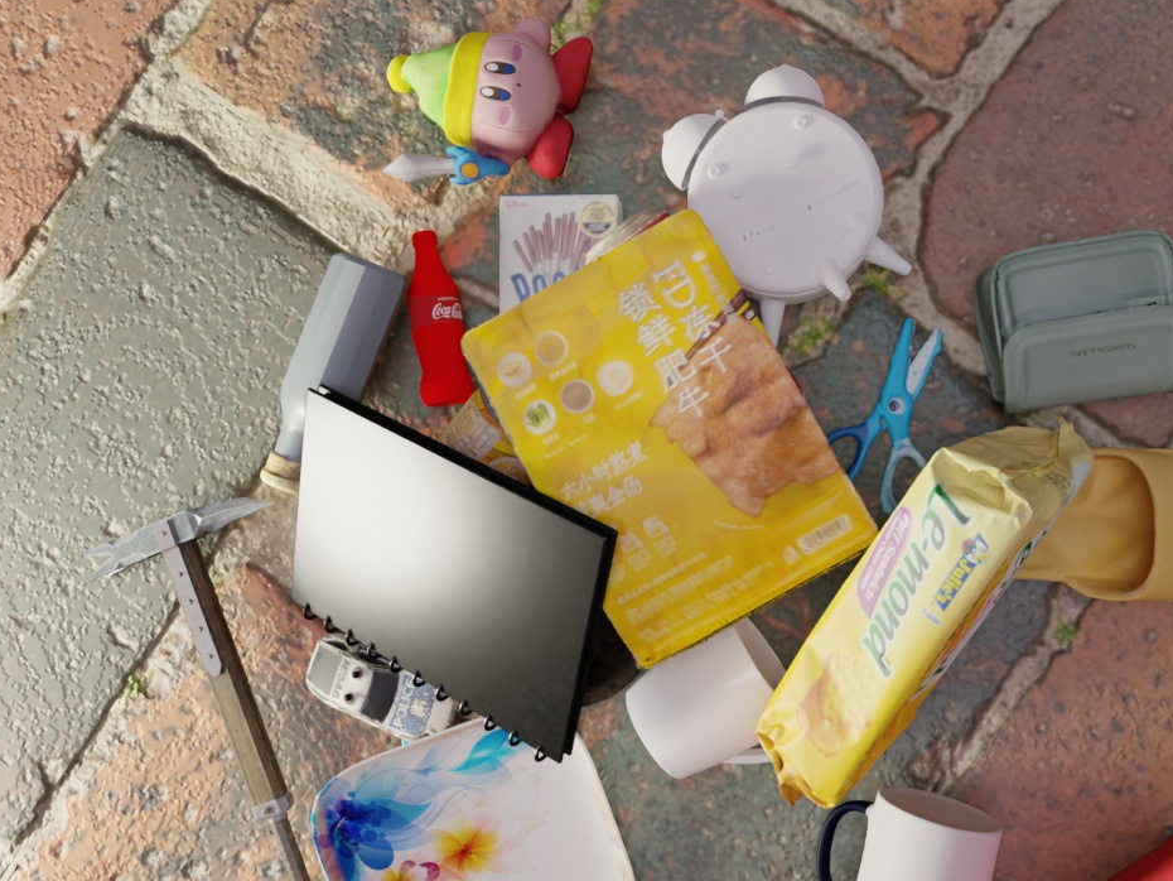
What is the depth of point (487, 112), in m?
0.73
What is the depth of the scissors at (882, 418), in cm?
77.4
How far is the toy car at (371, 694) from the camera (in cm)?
77.5
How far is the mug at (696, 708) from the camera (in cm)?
75.1
